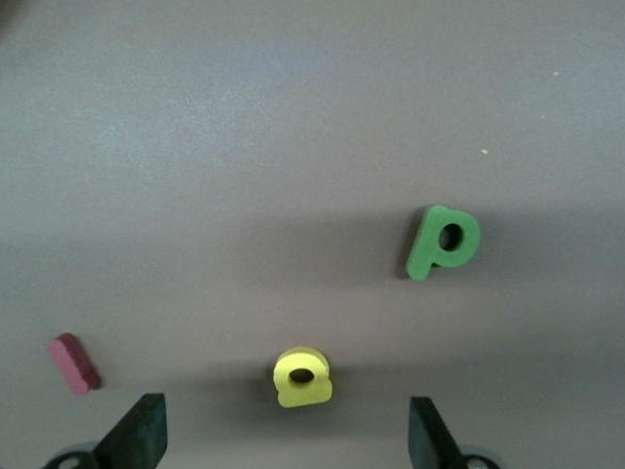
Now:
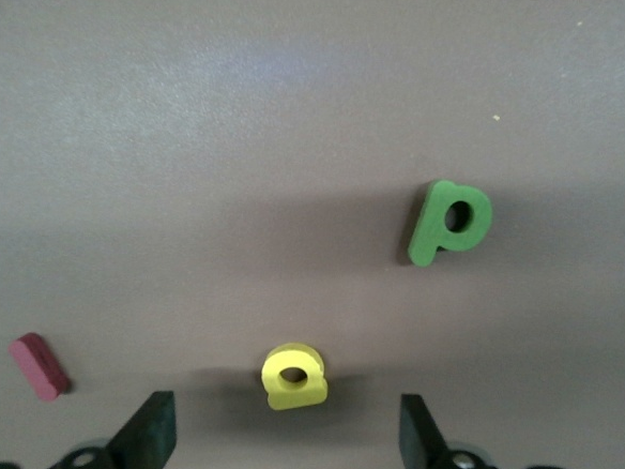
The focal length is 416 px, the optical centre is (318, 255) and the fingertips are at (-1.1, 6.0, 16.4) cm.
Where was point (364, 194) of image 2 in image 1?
[368, 215]
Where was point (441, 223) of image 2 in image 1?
[435, 242]
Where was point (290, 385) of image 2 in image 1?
[299, 385]
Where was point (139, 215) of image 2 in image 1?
[168, 230]
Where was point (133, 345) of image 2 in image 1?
[158, 346]
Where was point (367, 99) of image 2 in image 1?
[372, 133]
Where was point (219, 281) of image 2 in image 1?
[238, 290]
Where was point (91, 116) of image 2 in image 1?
[130, 142]
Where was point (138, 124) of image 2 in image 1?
[171, 151]
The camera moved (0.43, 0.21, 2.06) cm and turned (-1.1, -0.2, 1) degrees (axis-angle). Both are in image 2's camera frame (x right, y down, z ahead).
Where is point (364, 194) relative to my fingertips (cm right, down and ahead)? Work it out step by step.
Match in image 1: (368, 215)
Lens distortion: small
Corrected for the turn = (368, 215) rotated by (1.1, 0.2, -1) degrees = (369, 206)
Disparity in y = 206 - 194 = 12 px
Pixels from centre = 206 - 255 = -49 px
Depth = (focal length * move down - pixels from centre * move ahead) / disparity = (416 * 0.21 - (-49) * 2.06) / 12 = (87.36 - (-100.94)) / 12 = 188.3 / 12 = 15.7 cm
Right of the camera = (x - centre x) * depth / focal length = (364 - 318) * 15.7 / 416 = 1.7 cm
Down from the camera = (y - centre y) * depth / focal length = (194 - 255) * 15.7 / 416 = -2.3 cm
Offset = (right, down, depth) - fingertips = (1.7, -2.3, 15.7) - (-1.1, 6.0, 16.4) = (2.8, -8.3, -0.7) cm
Would closing now pinch that exact spot? no
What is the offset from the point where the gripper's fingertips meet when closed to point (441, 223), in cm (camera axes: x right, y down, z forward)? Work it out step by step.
Match in image 1: (435, 242)
Lens distortion: small
Corrected for the turn = (435, 242) rotated by (1.1, 0.2, -1) degrees = (436, 232)
Disparity in y = 232 - 223 = 9 px, too small to triangulate
Estimated depth ~ 15.0 cm
Right of the camera = (x - centre x) * depth / focal length = (441 - 318) * 15.0 / 416 = 4.4 cm
Down from the camera = (y - centre y) * depth / focal length = (223 - 255) * 15.0 / 416 = -1.2 cm
Offset = (right, down, depth) - fingertips = (4.4, -1.2, 15.0) - (-1.1, 6.0, 16.4) = (5.5, -7.2, -1.4) cm
Would closing now pinch that exact spot? no
